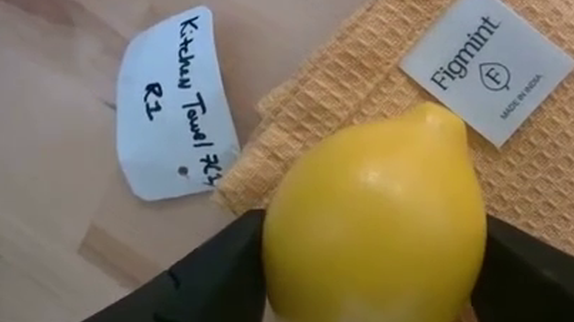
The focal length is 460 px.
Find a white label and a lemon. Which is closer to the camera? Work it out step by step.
White label: pixel (175, 103), depth ≈ 12.1 cm
Lemon: pixel (371, 254), depth ≈ 8.1 cm
Comparison: 8.1 < 12.1
Answer: lemon
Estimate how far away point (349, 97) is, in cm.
11.0
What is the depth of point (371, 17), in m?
0.107
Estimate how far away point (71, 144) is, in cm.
13.8
